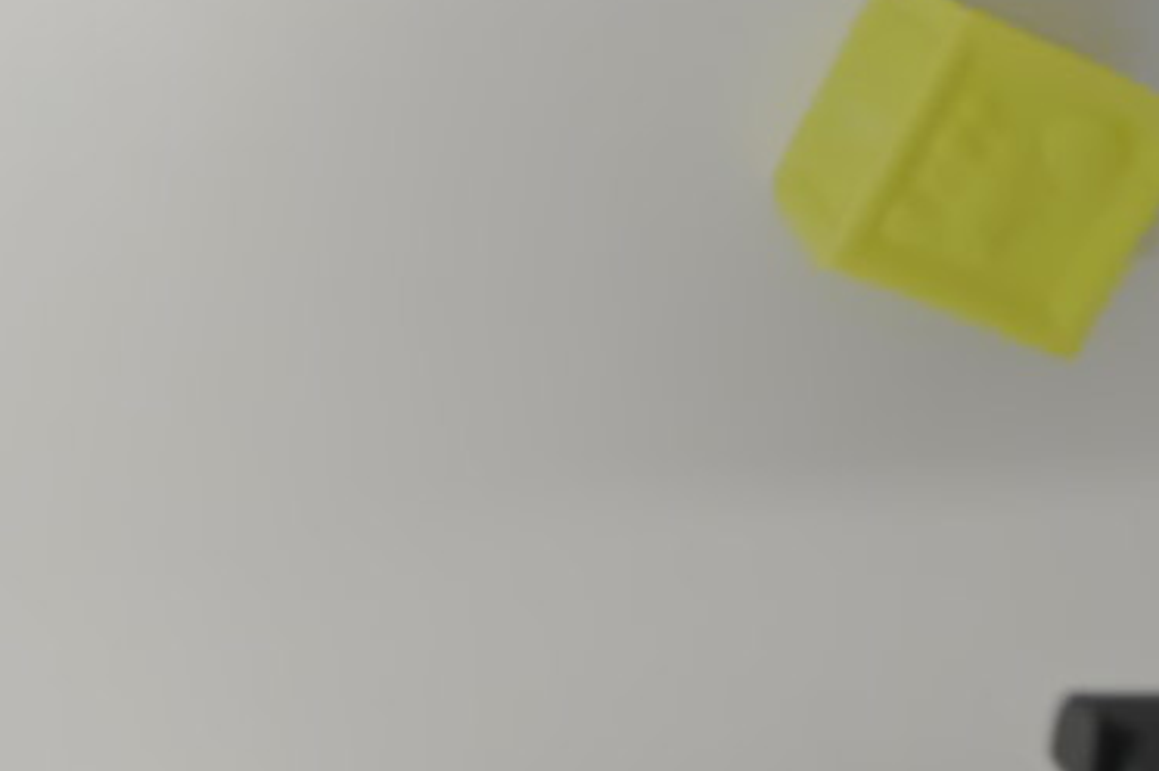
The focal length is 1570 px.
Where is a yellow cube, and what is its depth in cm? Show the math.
Location: (974, 169)
Edge pixels: (817, 94), (1134, 246)
Apparent size = √((1134 − 817)² + (246 − 94)²) = 352 px
True size ≈ 7.2 cm
Depth = focal length × true size ÷ apparent size = 1570 × 7.2 ÷ 352 = 32.1 cm
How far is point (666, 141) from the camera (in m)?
0.350
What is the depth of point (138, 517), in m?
0.379
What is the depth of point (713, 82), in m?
0.345
